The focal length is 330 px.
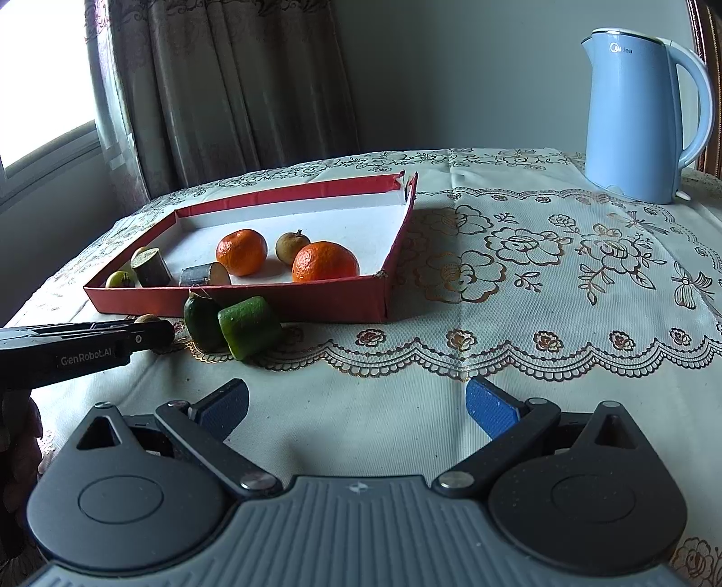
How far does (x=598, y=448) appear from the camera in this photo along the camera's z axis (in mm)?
55

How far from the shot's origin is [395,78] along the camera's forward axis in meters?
1.001

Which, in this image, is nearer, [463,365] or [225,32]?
[463,365]

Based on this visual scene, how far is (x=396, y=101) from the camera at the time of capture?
105.4 centimetres

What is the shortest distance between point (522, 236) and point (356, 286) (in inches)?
6.44

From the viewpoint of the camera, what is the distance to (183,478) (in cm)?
5.3

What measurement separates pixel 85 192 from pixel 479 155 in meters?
0.993

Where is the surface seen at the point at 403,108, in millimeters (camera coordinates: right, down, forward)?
(163, -681, 1054)

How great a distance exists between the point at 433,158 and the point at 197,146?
62.6cm

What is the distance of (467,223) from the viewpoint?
0.294m

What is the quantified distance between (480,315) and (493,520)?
0.527 feet

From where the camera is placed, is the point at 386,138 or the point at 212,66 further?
the point at 386,138

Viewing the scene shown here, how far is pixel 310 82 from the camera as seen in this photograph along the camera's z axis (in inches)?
39.86

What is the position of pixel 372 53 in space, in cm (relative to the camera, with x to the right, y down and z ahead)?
(5.5, -89.3, 98.3)

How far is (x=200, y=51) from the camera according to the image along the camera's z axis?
2.167 feet

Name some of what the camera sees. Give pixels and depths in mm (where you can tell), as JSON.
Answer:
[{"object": "tablecloth", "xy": [519, 280], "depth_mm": 214}, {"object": "kettle", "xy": [641, 113]}]

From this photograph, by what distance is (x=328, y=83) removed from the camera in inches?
43.10

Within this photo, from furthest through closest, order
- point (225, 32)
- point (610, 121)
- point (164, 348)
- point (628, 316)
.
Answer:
1. point (225, 32)
2. point (610, 121)
3. point (164, 348)
4. point (628, 316)
